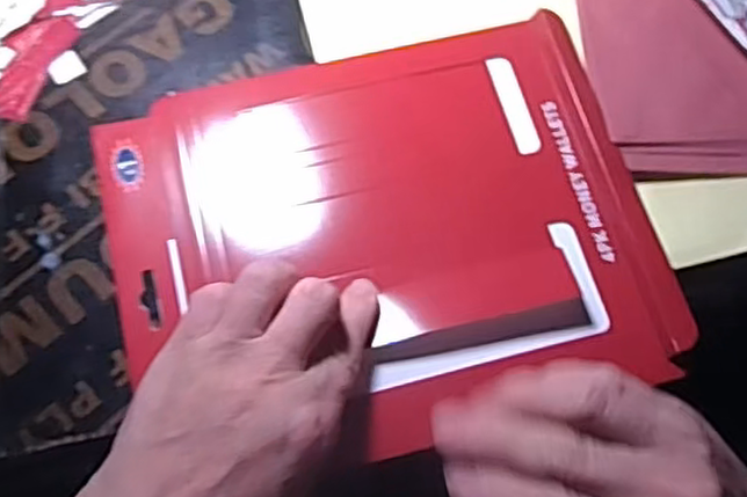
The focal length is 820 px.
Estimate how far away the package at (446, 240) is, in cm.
39.7
